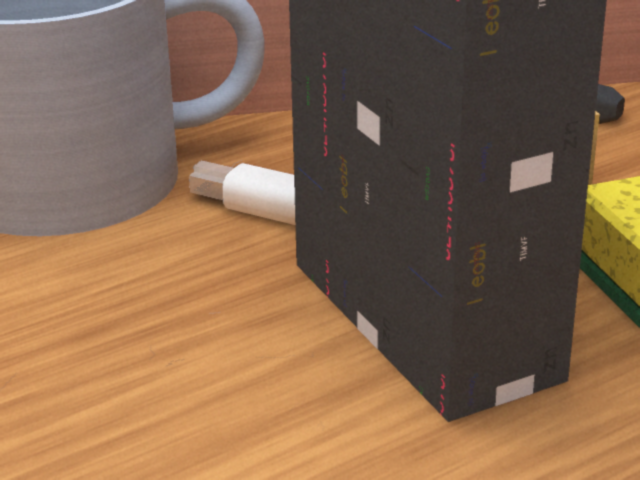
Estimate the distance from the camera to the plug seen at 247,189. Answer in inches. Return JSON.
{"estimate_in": 16.9}

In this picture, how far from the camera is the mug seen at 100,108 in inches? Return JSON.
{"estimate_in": 16.2}

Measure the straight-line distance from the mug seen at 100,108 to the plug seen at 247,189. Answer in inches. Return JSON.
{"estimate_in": 2.2}

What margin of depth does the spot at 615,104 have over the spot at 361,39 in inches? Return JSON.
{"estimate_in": 6.4}

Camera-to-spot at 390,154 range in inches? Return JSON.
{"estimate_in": 12.9}

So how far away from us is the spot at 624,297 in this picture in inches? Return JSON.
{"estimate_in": 14.9}

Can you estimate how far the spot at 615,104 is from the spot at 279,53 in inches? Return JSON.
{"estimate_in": 5.2}

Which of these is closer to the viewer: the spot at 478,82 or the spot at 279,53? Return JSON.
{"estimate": "spot at 478,82"}

